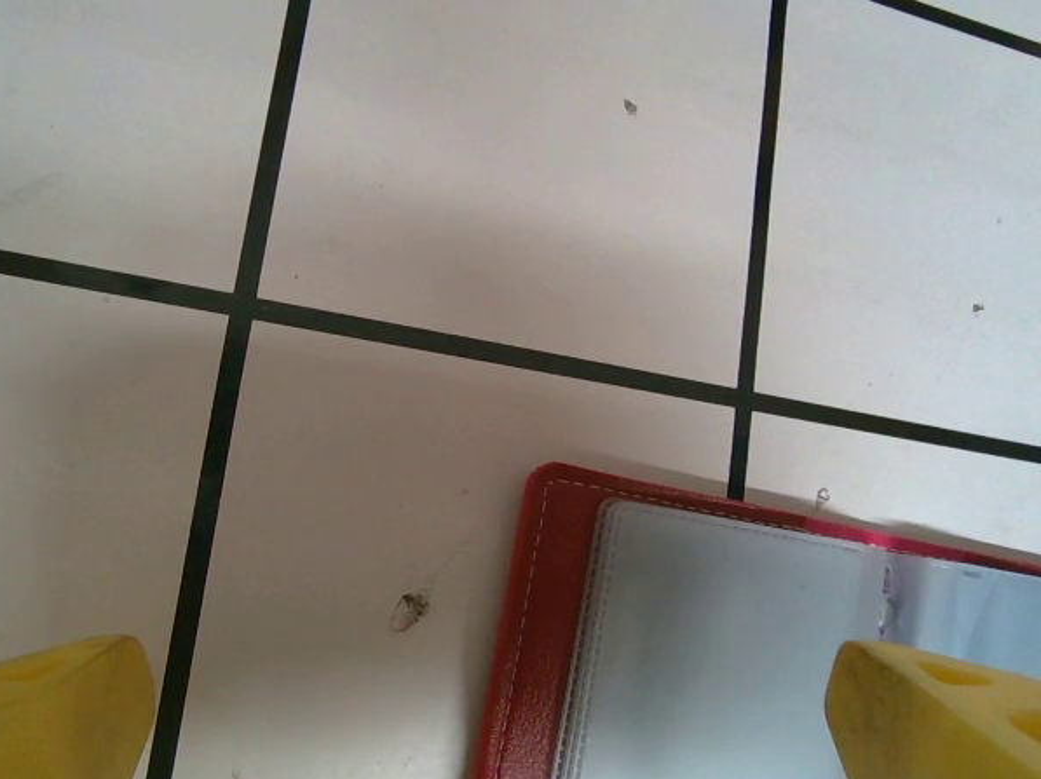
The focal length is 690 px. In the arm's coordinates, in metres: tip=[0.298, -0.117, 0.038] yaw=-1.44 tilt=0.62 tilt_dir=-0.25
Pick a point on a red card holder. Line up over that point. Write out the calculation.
Red card holder: pixel (565, 495)
Spot straight below the gripper: (443, 630)
Offset right in the image ≈ 0.022 m
Offset up in the image ≈ 0.024 m
Image right, in the arm's axes = (cos(yaw), sin(yaw)) = (cos(-1.44), sin(-1.44)) = (0.130, -0.991)
Image up, in the arm's axes = (-sin(yaw), cos(yaw)) = (0.991, 0.130)
Move = offset right · image right + offset up · image up = 0.022 · (0.130, -0.991) + 0.024 · (0.991, 0.130) = (0.027, -0.019) m
Goal = tip + move = (0.298, -0.117) + (0.027, -0.019) = (0.325, -0.136) m
Distance to move = √(0.027² + (-0.019)²) = 0.033 m
Already lined up (within 0.02 m)? 0.033 ≥ 0.02, so no
